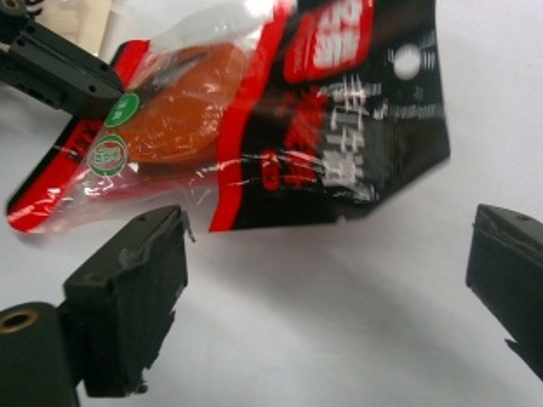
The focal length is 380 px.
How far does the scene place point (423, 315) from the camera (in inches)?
5.02

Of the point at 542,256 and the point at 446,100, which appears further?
the point at 446,100

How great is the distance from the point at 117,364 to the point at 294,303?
0.08 metres

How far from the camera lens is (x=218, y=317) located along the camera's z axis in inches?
5.34

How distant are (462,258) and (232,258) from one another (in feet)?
0.28

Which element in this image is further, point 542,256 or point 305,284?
point 305,284

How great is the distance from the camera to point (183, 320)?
0.14 metres

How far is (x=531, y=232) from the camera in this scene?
7.6cm

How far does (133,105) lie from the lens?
14.6cm

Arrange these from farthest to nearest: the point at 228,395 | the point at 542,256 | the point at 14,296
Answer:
the point at 14,296, the point at 228,395, the point at 542,256

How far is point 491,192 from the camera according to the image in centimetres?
14.6

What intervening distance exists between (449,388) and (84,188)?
14.5 centimetres

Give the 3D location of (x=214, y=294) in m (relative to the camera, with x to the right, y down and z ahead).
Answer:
(-0.020, 0.033, 0.140)

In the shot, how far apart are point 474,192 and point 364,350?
0.08m

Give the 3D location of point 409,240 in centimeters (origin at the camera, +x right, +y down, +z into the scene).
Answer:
(5.3, 1.4, 14.1)

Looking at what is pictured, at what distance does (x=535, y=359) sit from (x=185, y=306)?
108 mm

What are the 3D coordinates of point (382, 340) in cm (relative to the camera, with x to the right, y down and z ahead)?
(3.8, 4.6, 12.5)

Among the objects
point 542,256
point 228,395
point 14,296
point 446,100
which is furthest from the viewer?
point 446,100

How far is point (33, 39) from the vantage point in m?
0.15

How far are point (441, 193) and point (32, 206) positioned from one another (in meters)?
0.16

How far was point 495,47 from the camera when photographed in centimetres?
18.3

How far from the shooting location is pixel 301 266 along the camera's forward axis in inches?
5.50
